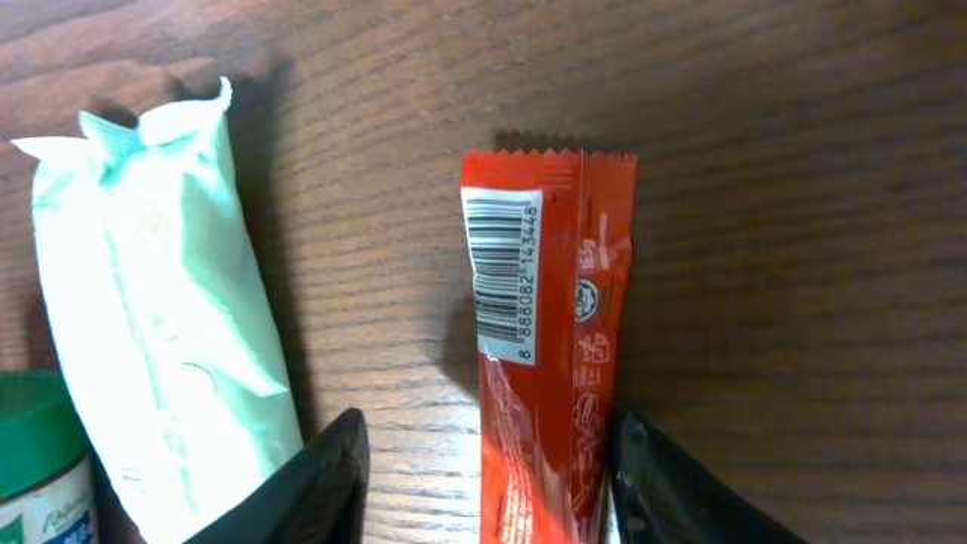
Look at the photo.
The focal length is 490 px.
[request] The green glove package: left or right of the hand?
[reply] Left
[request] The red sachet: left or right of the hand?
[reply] Right
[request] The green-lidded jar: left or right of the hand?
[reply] Left
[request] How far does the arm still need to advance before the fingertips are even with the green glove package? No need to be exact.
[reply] 2 centimeters
